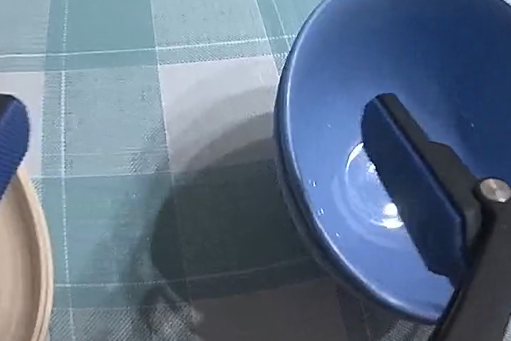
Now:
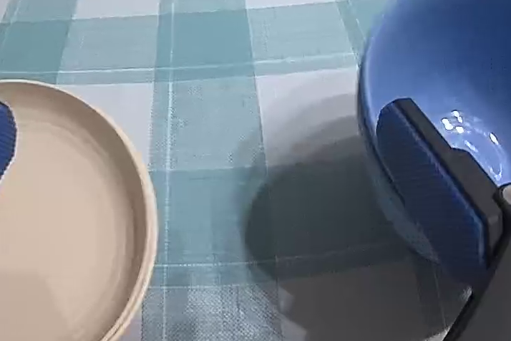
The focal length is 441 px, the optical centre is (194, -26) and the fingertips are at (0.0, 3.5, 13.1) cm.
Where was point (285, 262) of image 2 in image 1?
[196, 281]
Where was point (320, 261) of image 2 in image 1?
[233, 280]
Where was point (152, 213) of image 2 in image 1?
[43, 228]
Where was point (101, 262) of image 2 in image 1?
out of view
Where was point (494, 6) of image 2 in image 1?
[441, 9]
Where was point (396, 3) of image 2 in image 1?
out of view
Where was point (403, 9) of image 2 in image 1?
[340, 5]
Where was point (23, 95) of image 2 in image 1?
out of view
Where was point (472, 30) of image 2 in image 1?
[415, 32]
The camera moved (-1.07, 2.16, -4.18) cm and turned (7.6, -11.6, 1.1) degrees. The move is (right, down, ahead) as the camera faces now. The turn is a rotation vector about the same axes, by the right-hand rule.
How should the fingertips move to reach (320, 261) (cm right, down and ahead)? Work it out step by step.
In image 1: (233, 280)
Lens distortion: large, but it mostly cancels out here
Without the rotation = (233, 280) rotated by (-7.6, 11.6, -1.1) degrees = (344, 391)
Disparity in y = 391 - 261 = 130 px
Pixels from centre = 391 - (-26) = 417 px
Depth = (focal length * move down - pixels from centre * move ahead) / disparity = (441 * 2.16 - 417 * (-4.18)) / 130 = (952.56 - (-1743.06)) / 130 = 2695.62 / 130 = 20.7 cm
Right of the camera ≈ 7.2 cm
Down from the camera ≈ 16.4 cm
Offset = (right, down, depth) - fingertips = (7.2, 16.4, 20.7) - (0.0, 3.5, 13.1) = (7.2, 12.9, 7.6) cm
Between the fingers? no
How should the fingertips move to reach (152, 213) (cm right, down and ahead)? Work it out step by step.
In image 1: (43, 228)
Lens distortion: too large to triangulate
Estimated depth ≈ 19.6 cm
Right of the camera ≈ -2.1 cm
Down from the camera ≈ 11.9 cm
Offset = (right, down, depth) - fingertips = (-2.1, 11.9, 19.6) - (0.0, 3.5, 13.1) = (-2.1, 8.4, 6.5) cm
Between the fingers? no
